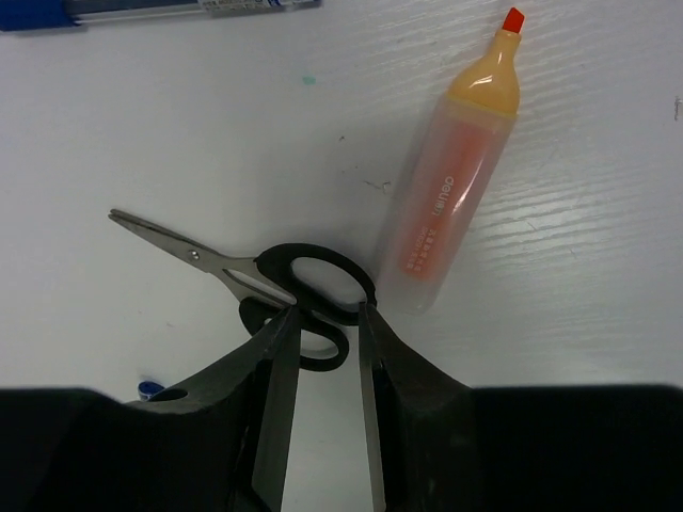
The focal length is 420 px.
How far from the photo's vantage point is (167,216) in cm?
17.4

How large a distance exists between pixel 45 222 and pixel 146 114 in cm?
7.5

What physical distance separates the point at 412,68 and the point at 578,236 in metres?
0.09

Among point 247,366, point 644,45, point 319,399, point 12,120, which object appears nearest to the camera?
point 247,366

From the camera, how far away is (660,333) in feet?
0.54

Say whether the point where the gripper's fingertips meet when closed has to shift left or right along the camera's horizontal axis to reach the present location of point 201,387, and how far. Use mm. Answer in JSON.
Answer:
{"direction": "left", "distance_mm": 21}

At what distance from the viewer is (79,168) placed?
0.559 feet

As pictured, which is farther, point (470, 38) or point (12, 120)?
point (12, 120)

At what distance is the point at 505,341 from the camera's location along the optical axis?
17.7 cm

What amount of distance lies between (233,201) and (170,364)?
9.9 centimetres

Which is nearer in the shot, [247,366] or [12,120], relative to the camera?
[247,366]

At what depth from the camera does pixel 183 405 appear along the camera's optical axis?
2.48 inches

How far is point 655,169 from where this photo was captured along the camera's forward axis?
5.47 inches

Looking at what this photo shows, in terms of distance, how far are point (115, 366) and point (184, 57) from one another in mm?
160

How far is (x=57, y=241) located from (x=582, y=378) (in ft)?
0.79

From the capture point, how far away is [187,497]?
0.05 meters

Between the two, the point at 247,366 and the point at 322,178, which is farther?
the point at 322,178

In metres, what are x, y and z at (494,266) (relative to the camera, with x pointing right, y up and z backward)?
(0.058, -0.003, -0.162)

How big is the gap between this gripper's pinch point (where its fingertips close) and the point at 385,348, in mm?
51

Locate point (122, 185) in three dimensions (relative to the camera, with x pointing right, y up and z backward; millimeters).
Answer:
(-90, 30, -171)

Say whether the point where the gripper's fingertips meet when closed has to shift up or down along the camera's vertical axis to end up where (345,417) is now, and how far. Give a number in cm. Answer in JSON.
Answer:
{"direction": "down", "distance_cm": 6.0}

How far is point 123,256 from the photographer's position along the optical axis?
18.7 centimetres

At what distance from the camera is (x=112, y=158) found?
16.6 cm

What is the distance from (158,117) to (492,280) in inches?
5.57

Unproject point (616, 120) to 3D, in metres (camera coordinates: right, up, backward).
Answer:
(0.088, 0.045, -0.134)

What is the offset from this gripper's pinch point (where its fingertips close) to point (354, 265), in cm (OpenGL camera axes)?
(1.0, 1.7, -1.8)

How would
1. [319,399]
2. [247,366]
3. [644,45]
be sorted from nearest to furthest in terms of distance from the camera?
[247,366], [644,45], [319,399]
